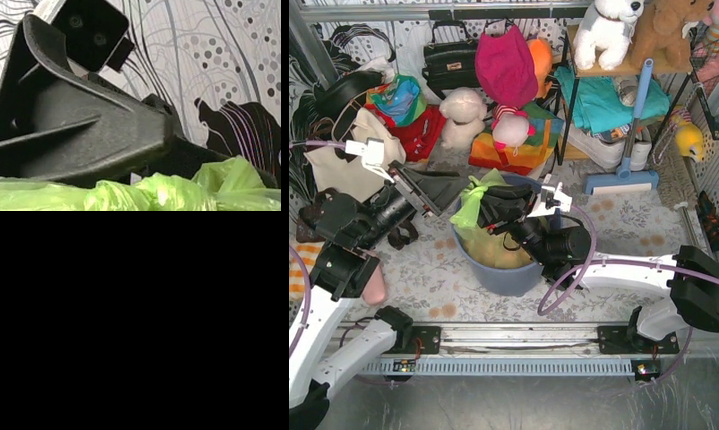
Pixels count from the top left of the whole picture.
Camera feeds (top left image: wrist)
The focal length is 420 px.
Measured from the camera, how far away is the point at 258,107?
71.5cm

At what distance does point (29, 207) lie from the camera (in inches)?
4.95

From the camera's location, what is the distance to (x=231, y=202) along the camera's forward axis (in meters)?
0.113

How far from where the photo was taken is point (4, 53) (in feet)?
2.124

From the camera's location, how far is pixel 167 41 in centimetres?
69.3

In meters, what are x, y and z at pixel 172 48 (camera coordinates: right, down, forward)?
(0.052, -0.091, 0.694)

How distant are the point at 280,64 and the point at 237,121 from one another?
129mm

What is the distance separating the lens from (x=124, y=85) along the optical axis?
2.218ft

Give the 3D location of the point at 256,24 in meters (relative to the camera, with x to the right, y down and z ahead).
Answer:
(0.200, -0.139, 0.722)

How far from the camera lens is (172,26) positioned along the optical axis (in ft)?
2.283

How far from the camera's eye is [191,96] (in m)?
0.695

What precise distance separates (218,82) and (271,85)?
0.099 meters

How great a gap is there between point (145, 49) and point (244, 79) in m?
0.175

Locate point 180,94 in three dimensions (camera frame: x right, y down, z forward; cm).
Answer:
(6.6, -1.8, 69.1)

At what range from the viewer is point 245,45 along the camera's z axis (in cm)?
71.7
